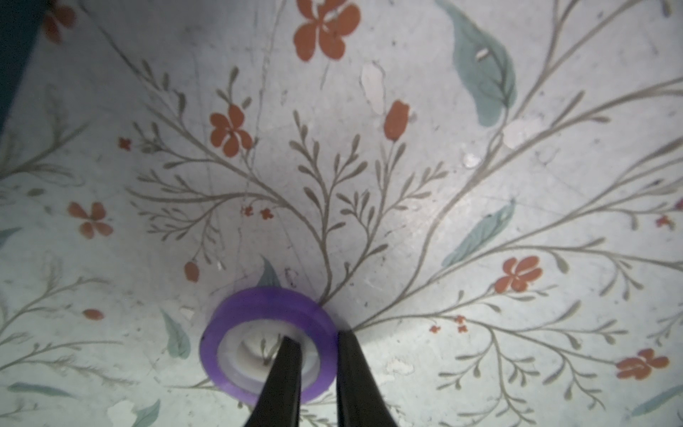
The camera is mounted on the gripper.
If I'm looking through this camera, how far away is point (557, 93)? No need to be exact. ~6 cm.
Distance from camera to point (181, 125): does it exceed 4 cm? Yes.
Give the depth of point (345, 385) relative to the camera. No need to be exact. ~8 cm.
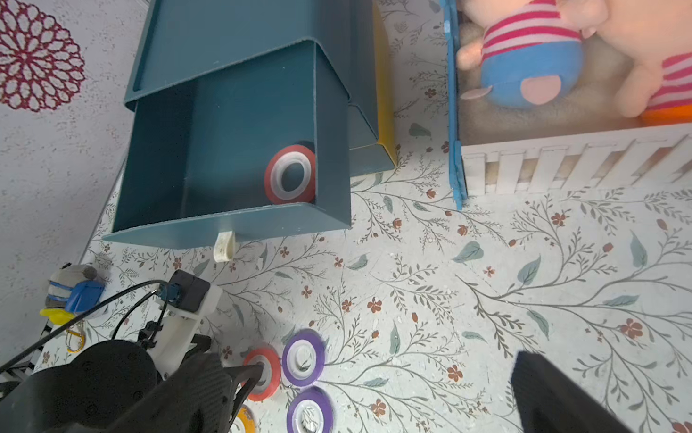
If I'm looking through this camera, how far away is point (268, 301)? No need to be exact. ~44 cm.
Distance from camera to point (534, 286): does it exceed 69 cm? No.
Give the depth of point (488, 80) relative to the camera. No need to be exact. ~29 cm.
